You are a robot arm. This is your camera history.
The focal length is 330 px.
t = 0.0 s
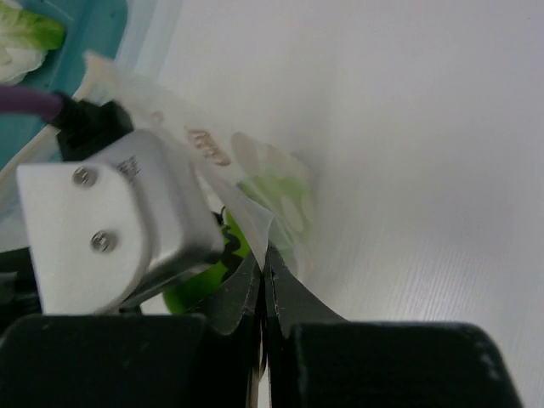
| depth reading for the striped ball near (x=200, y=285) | 8.5 in |
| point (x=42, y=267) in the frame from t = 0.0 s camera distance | 3.4 in |
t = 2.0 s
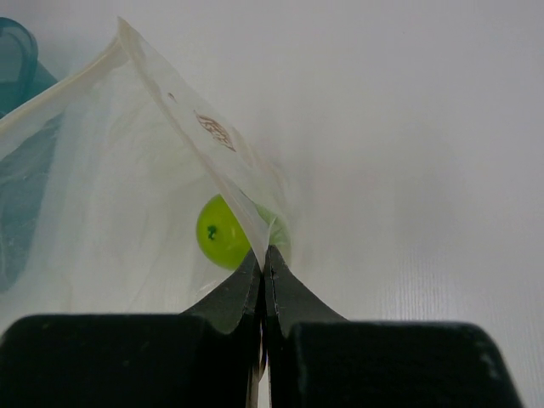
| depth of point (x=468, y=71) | 14.2 in |
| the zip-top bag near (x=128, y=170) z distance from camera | 16.1 in |
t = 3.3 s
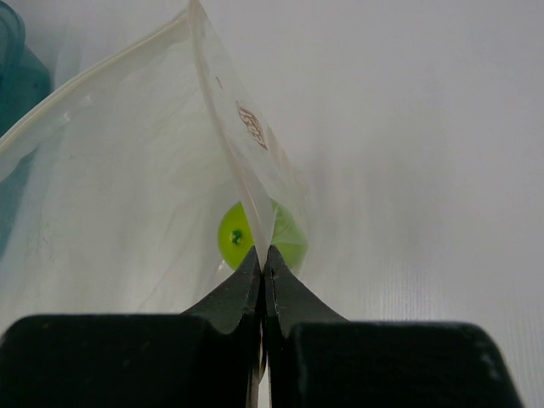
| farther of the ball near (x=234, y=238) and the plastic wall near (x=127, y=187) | the plastic wall |
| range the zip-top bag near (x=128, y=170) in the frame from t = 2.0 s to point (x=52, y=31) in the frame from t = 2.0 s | 11.3 in |
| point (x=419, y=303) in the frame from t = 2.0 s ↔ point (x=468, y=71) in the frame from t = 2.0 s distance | 10.1 in |
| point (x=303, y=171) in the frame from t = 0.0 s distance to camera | 13.7 in |
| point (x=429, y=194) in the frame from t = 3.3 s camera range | 13.5 in |
